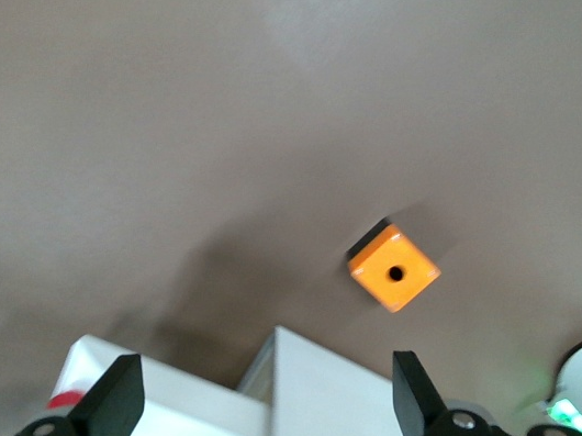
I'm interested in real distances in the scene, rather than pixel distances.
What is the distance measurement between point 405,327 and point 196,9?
49.0cm

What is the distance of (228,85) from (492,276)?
1.399 feet

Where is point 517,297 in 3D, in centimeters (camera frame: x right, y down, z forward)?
(31.4, 10.9, 58.4)

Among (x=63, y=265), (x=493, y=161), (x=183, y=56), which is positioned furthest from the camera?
(x=63, y=265)

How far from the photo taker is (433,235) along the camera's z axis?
55.6 cm

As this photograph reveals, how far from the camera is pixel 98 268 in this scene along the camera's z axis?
22.45 inches

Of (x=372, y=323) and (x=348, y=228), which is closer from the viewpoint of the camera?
(x=348, y=228)

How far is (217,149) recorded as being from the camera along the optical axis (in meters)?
0.521

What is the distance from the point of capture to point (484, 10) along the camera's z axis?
47.0 centimetres

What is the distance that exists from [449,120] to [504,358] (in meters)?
0.359

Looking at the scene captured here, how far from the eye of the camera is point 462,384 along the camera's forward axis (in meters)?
0.629

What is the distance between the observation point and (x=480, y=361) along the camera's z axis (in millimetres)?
617

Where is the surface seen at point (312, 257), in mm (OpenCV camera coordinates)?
(28, 52, 565)

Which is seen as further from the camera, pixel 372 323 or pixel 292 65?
pixel 372 323

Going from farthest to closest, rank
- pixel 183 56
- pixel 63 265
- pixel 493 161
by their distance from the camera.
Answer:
pixel 63 265 > pixel 493 161 > pixel 183 56

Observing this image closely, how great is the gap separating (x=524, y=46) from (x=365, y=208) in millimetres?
264

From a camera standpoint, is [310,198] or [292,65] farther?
[310,198]

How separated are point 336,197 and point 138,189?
0.819 feet

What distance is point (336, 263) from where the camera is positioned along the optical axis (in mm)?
567

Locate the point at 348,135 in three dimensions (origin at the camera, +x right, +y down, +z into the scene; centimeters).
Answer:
(7.0, -10.0, 51.5)

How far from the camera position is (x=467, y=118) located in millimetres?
508

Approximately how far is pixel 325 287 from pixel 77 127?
0.373m

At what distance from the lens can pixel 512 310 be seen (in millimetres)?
591
